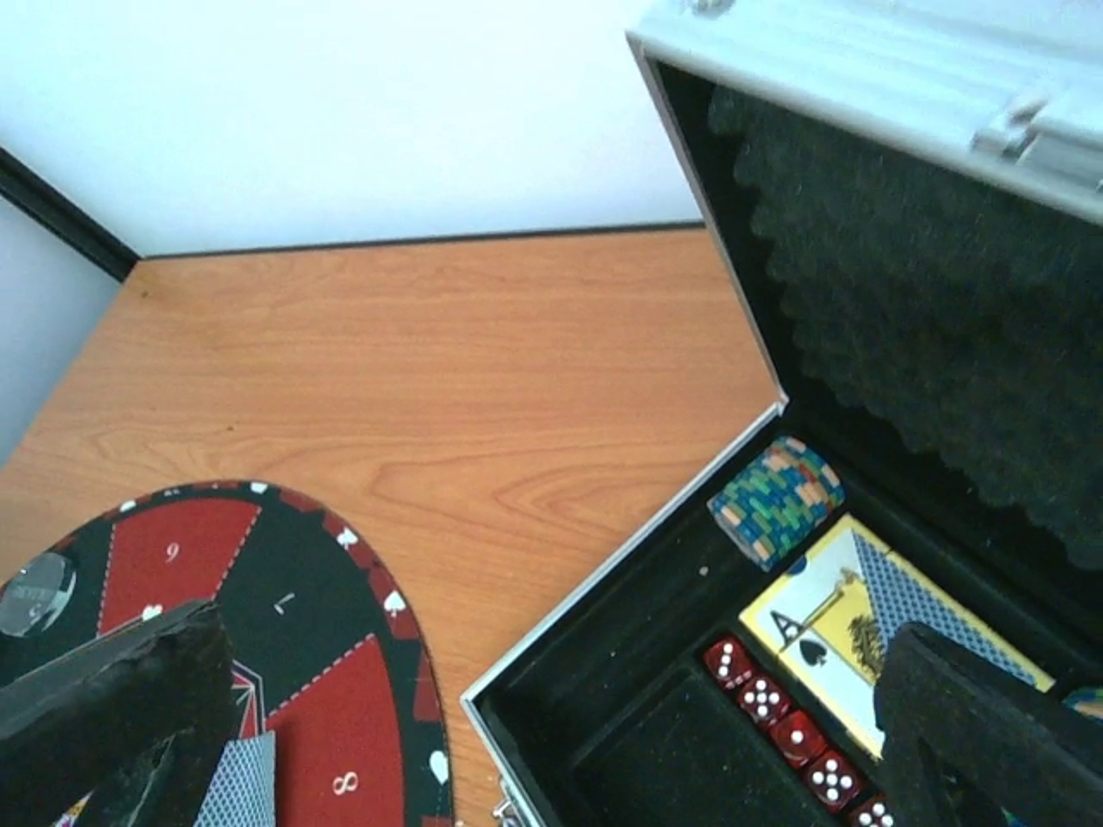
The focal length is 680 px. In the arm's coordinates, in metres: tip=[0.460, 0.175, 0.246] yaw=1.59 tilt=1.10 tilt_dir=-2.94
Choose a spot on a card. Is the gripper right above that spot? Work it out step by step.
Card: at (829, 615)
Going straight down, the gripper lands at: (753, 778)
Offset right in the picture ≈ 0.041 m
Offset up in the picture ≈ 0.055 m
Picture right, in the arm's axes = (cos(yaw), sin(yaw)) = (cos(1.59), sin(1.59)) = (-0.019, 1.000)
Picture up, in the arm's axes = (-sin(yaw), cos(yaw)) = (-1.000, -0.019)
Move = offset right × picture right + offset up × picture up = 0.041 × (-0.019, 1.000) + 0.055 × (-1.000, -0.019) = (-0.056, 0.040) m
Target = tip + move = (0.460, 0.175) + (-0.056, 0.040) = (0.404, 0.215) m
Length of the move = √((-0.056)² + 0.040²) = 0.069 m
Lined up (within 0.02 m)? 0.069 ≥ 0.02, so no
